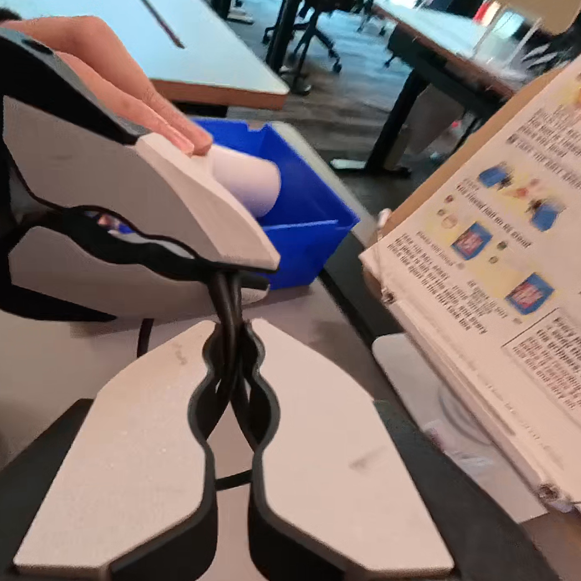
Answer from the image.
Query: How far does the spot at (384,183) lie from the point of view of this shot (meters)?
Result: 2.714 meters
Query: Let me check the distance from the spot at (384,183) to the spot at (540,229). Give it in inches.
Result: 94.8 inches
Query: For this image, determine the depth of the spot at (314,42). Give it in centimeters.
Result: 435.3 centimeters
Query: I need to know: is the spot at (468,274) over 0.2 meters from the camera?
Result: yes
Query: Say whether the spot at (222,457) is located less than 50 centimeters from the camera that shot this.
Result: yes
